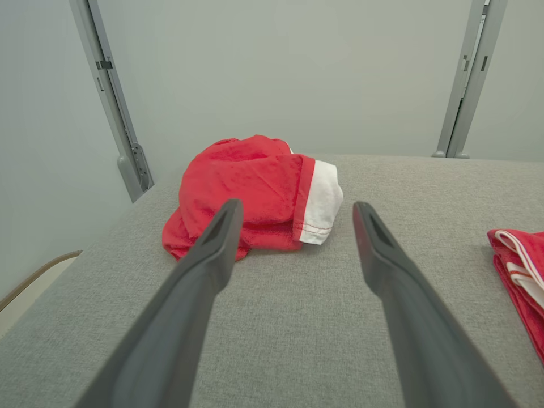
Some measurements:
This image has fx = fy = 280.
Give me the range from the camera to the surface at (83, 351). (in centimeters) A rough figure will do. 22
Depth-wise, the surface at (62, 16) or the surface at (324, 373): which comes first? surface at (324, 373)
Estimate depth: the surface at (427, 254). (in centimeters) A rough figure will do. 26
